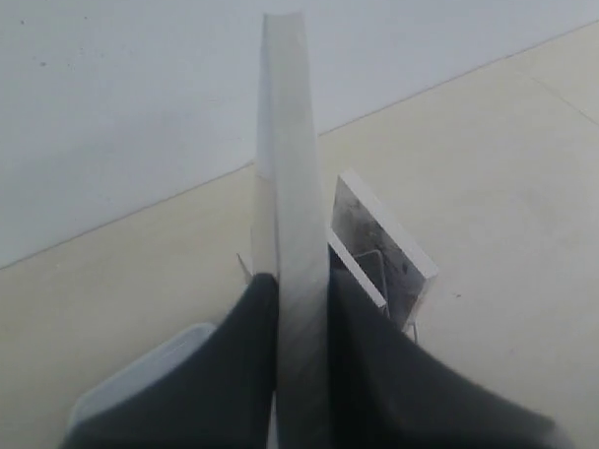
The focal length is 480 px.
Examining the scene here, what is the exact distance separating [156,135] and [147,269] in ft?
0.626

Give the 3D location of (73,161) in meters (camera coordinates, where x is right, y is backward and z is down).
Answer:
(-0.292, -0.629, -0.081)

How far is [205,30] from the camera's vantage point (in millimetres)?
579

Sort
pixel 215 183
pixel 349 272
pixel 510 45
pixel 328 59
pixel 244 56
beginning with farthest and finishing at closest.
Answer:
pixel 510 45 > pixel 215 183 > pixel 328 59 > pixel 244 56 > pixel 349 272

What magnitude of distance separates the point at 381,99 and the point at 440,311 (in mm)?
396

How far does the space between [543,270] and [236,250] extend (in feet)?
1.433

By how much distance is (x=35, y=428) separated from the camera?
581 millimetres

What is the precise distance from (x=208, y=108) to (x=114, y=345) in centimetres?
33.7

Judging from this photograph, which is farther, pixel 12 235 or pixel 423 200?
pixel 423 200

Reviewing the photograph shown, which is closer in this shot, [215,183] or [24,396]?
[24,396]

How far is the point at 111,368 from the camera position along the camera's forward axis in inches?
24.36

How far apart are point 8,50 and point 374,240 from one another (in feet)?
1.381

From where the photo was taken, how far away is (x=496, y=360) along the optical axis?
0.618 metres

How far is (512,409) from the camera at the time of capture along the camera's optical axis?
2.46 inches

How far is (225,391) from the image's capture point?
66 mm

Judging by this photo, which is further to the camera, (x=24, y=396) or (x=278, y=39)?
(x=24, y=396)

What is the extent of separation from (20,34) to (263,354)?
533mm

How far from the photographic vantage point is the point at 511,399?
0.591 m

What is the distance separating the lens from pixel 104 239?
73.1cm

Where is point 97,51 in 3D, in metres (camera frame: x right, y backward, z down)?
(-0.225, -0.535, -0.192)

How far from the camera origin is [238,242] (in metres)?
0.724

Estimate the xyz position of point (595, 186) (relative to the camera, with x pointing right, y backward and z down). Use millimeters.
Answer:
(472, -778, -61)

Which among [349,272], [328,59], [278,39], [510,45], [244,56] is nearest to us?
[278,39]
